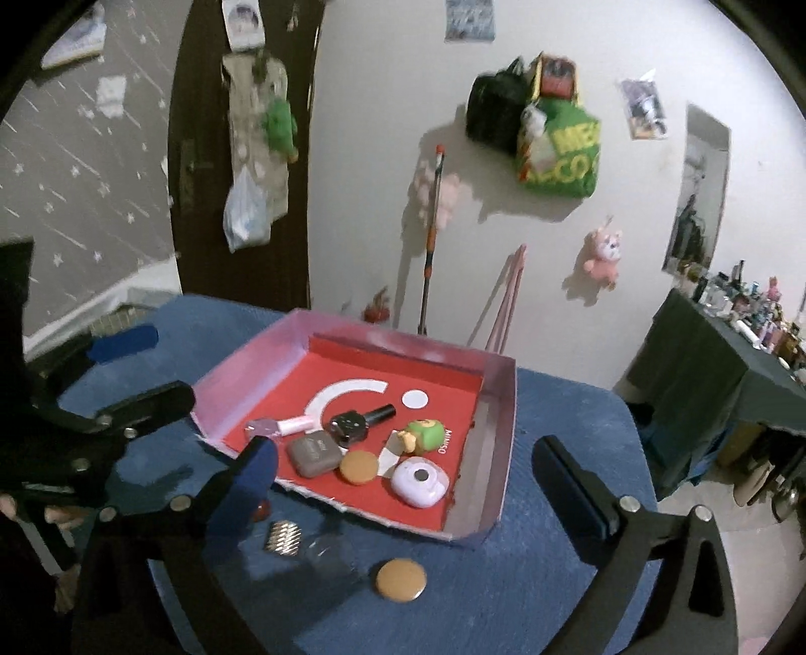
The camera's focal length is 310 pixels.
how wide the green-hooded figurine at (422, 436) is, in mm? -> 32 millimeters.
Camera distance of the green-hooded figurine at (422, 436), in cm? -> 29 centimeters.
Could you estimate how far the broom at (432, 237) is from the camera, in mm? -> 1186 millimeters.
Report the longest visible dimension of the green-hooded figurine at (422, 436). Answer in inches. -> 2 inches.
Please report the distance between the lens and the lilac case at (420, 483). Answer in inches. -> 10 inches.
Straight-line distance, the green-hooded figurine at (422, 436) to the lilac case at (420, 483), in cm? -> 5 centimeters.
